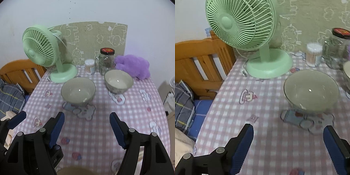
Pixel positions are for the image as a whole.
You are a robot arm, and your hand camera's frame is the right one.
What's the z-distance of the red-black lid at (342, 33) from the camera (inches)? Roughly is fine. ~12 inches
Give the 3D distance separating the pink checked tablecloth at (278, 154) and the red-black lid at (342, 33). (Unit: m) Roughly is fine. ~0.38 metres
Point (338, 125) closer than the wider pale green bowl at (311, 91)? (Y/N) Y
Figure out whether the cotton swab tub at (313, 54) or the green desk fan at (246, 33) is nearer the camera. the green desk fan
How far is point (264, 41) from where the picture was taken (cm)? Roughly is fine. ~29 centimetres
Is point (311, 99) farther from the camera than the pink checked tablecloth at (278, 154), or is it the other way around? point (311, 99)
